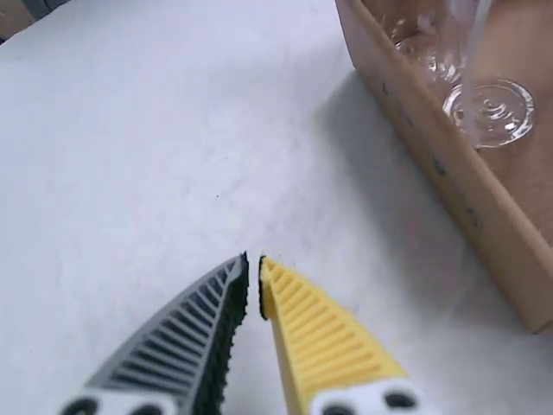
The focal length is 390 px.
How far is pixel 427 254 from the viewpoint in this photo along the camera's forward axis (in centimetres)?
15.4

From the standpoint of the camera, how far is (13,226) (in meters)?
0.273

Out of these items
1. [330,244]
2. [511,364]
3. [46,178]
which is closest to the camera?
[511,364]

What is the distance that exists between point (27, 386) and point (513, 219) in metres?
0.241

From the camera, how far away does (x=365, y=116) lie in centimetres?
19.3

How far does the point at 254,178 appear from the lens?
8.06 inches

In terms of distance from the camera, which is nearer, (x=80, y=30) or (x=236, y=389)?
(x=236, y=389)

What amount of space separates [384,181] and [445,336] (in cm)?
6.9

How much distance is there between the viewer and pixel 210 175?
0.219 m

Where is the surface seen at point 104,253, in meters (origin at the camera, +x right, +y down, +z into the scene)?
(-0.100, 0.027, 0.225)

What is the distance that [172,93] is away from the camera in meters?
0.264

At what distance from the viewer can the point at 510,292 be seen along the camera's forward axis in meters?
0.132

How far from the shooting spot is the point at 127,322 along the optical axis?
0.651 ft

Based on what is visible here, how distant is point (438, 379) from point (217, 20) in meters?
0.261

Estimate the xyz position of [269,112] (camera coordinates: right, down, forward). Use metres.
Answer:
(-0.005, -0.054, 0.221)

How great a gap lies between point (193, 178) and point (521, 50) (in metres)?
0.172

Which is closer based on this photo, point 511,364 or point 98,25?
point 511,364
